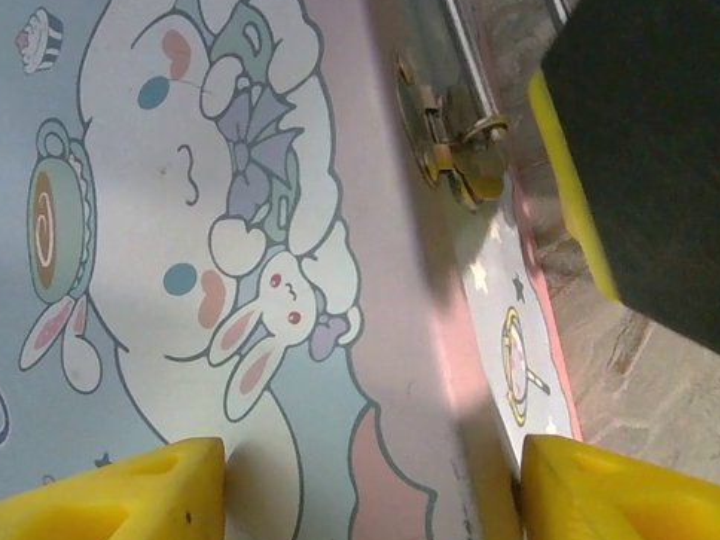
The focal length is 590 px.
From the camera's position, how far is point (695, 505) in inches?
2.74

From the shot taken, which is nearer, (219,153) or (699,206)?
(699,206)

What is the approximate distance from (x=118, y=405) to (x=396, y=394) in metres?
0.058

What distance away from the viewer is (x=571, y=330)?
0.137 meters

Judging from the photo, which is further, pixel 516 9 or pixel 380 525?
pixel 516 9

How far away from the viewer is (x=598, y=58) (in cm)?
6.6

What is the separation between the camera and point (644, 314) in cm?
7.8

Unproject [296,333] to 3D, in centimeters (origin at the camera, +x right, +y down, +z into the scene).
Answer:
(-0.9, 1.0, 8.8)

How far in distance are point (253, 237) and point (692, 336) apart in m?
0.063

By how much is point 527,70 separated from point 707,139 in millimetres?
94

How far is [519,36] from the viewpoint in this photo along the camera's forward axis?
0.474ft

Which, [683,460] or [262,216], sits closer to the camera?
[262,216]

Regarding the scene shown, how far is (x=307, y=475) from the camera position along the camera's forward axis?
8.6 centimetres

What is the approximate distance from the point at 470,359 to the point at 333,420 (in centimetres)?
2.1

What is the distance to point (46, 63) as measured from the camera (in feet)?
0.401

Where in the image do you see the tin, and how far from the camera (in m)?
(119, 88), 0.110 m

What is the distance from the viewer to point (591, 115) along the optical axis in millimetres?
72

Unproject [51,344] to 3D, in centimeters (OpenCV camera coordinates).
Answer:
(-6.3, 1.5, 11.9)
